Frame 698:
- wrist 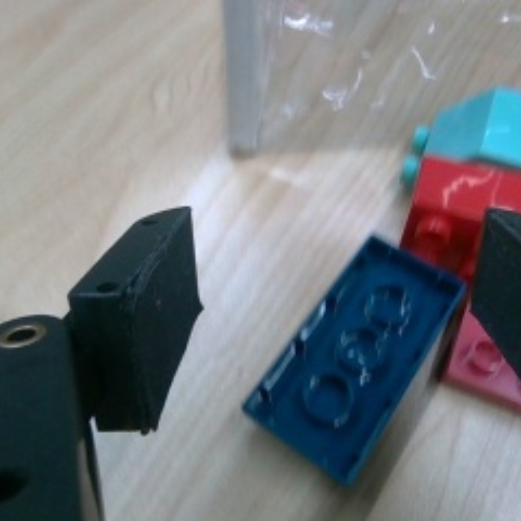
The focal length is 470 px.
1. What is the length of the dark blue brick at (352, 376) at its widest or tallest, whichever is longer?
Maybe 0.062 m.
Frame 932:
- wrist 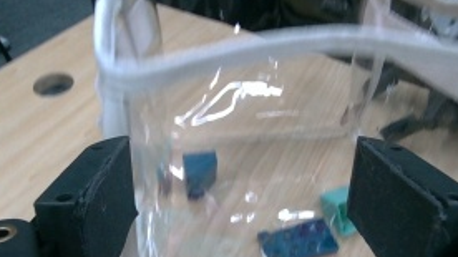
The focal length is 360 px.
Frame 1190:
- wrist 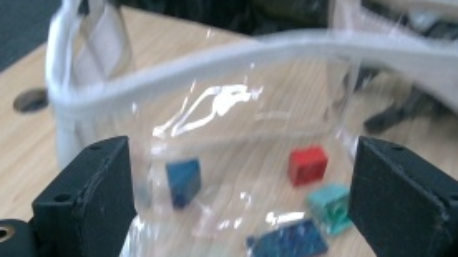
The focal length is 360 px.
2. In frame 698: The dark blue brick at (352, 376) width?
I'd estimate 0.032 m.
